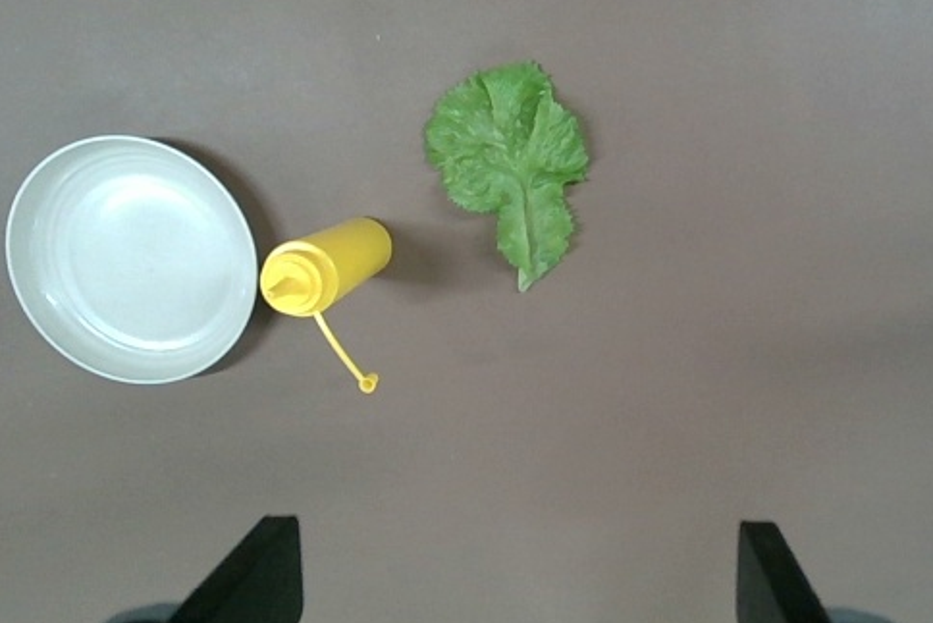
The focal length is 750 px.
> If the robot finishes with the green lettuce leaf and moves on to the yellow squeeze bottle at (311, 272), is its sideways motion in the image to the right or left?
left
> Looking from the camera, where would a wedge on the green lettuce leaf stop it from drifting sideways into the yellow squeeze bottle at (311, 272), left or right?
left
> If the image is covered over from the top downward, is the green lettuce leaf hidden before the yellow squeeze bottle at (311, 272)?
yes
